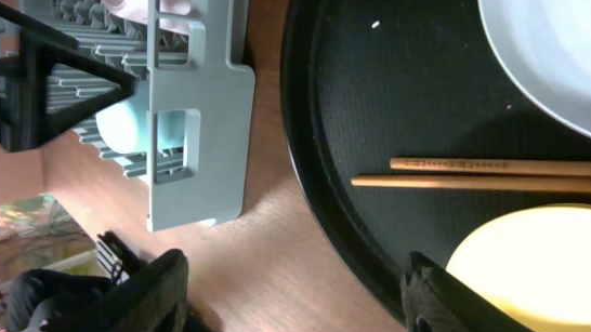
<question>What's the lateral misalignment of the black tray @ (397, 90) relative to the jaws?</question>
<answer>7.2 cm right</answer>
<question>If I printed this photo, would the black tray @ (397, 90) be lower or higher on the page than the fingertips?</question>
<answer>higher</answer>
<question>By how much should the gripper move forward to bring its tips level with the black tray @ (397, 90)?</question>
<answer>16.4 cm</answer>
